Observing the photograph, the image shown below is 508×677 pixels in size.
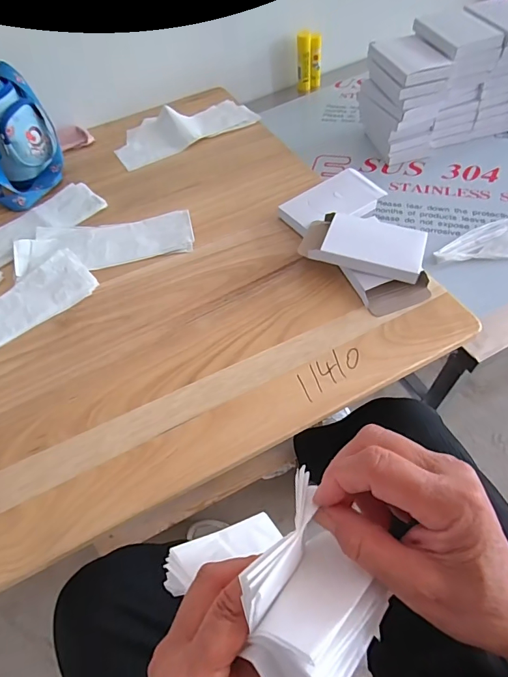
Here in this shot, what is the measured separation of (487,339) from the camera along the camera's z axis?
54.9 cm

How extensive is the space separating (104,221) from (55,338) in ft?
0.76

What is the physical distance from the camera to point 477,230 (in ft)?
2.16

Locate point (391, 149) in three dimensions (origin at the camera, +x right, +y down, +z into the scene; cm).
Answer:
(25.4, -34.9, 75.5)

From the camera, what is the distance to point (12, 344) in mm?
536

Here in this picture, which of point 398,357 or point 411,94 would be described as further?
point 411,94

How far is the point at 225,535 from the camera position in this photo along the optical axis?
0.29m

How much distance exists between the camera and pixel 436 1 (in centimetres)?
103.7

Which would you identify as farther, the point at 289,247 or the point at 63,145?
the point at 63,145

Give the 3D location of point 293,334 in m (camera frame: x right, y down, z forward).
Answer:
(0.049, -0.004, 0.511)

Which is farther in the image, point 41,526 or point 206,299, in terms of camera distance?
point 206,299

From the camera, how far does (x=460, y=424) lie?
0.96 metres

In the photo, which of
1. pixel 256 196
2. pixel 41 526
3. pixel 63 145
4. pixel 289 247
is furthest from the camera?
pixel 63 145

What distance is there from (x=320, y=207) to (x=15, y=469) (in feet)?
1.70

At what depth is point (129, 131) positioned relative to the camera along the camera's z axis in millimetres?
818

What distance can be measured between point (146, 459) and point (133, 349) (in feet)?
0.48

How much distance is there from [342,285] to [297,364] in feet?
0.46

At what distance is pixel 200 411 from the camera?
0.46 metres

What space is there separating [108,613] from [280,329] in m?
0.34

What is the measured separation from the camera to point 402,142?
744 millimetres

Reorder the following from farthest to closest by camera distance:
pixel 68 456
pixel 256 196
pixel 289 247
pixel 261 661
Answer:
pixel 256 196
pixel 289 247
pixel 68 456
pixel 261 661

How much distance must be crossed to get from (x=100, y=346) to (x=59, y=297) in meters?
0.11

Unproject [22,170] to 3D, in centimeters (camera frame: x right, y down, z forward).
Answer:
(-39.5, -28.7, 69.9)
